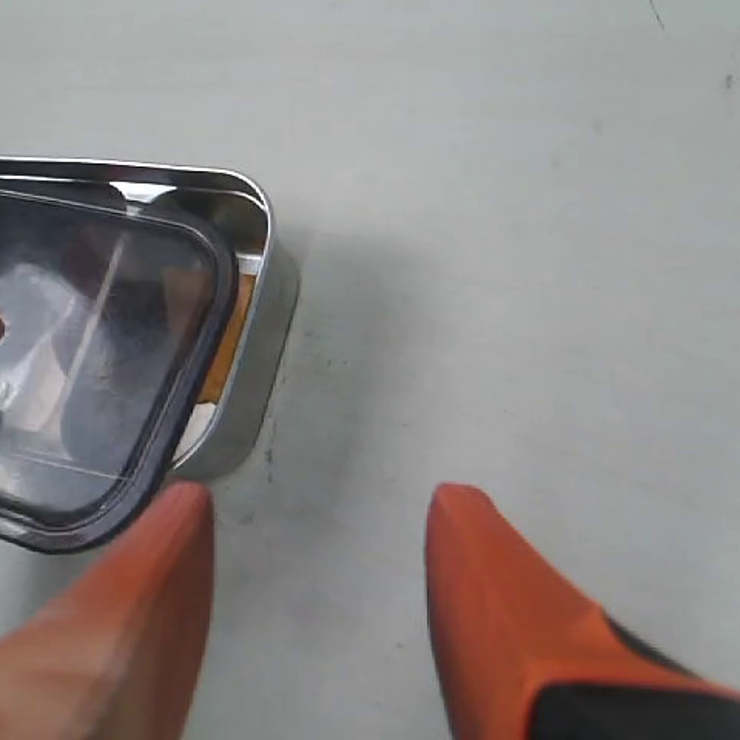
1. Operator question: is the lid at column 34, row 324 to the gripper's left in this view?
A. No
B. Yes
B. Yes
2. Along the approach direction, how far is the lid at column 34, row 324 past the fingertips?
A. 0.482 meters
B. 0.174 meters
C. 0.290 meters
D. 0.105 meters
B. 0.174 meters
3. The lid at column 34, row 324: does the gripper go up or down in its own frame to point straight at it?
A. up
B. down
B. down
